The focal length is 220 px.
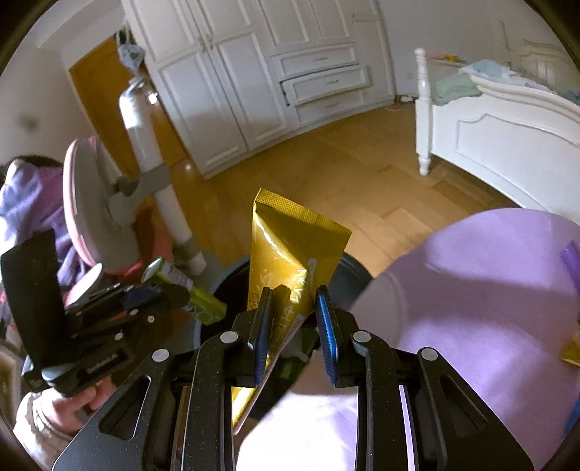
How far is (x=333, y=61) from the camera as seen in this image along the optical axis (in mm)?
1484

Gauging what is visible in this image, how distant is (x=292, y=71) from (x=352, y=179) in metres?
1.105

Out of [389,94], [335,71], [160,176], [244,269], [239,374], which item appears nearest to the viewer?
[239,374]

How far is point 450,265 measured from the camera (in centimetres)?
16.0

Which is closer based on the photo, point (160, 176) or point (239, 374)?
point (239, 374)

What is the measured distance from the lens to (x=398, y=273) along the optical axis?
0.176 metres

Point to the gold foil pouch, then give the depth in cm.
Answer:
[290,253], 11.6 cm

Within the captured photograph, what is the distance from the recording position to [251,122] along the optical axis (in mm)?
1585

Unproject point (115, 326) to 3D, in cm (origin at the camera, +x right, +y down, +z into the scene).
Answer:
(-11.8, 5.7, 10.8)

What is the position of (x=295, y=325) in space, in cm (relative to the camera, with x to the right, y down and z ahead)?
(0.2, 4.3, 10.8)

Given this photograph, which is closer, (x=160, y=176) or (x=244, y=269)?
(x=244, y=269)

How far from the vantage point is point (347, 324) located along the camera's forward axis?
9.2cm

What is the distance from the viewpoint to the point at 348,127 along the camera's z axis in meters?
1.741

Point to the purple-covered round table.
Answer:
(489, 275)

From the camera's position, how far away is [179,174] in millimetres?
2086

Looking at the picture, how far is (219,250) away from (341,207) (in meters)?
0.645

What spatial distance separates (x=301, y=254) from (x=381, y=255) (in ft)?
2.586

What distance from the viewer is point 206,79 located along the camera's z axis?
1226 mm

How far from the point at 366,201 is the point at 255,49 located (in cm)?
141.0
